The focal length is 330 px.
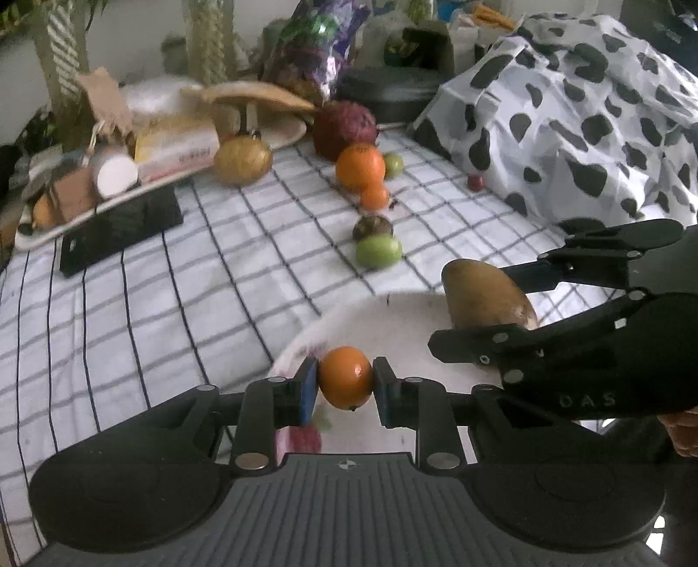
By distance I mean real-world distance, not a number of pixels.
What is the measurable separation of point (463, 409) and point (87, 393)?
0.242m

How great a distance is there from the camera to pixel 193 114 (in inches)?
14.38

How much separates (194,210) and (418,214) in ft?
0.748

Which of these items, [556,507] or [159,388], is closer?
[556,507]

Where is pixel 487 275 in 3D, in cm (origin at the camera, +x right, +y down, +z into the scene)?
(7.8, -0.8, 16.6)

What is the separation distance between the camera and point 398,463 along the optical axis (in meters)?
0.061

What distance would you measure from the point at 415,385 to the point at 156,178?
360 millimetres

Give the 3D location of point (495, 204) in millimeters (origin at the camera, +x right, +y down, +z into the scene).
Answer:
(177, -101, 347)

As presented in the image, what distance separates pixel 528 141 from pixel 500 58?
0.152 meters

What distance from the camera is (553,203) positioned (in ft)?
1.069

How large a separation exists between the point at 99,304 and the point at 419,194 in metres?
0.336

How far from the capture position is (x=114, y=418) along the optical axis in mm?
166

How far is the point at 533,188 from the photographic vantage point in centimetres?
34.1

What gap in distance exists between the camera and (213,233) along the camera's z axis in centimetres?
28.1

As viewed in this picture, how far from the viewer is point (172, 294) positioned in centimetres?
23.4

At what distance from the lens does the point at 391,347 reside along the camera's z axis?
211mm

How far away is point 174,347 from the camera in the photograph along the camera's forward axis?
0.207 metres

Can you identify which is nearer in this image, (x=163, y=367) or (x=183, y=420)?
(x=183, y=420)

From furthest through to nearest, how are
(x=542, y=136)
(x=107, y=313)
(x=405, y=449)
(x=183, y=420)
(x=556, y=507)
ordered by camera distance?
(x=542, y=136)
(x=107, y=313)
(x=405, y=449)
(x=183, y=420)
(x=556, y=507)

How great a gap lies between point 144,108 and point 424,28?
52.8 centimetres

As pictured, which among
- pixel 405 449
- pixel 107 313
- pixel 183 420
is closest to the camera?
pixel 183 420

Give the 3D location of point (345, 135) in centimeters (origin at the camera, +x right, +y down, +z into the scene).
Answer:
(-0.1, -17.1, 33.2)

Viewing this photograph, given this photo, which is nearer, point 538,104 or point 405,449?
point 405,449
